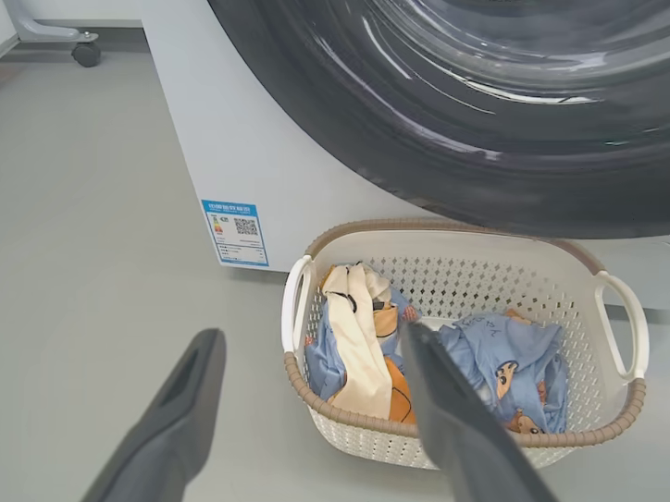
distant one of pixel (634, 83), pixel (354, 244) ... Pixel (354, 244).
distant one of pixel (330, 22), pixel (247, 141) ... Pixel (247, 141).
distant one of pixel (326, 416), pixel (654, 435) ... Pixel (654, 435).
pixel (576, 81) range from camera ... 35.2 cm.
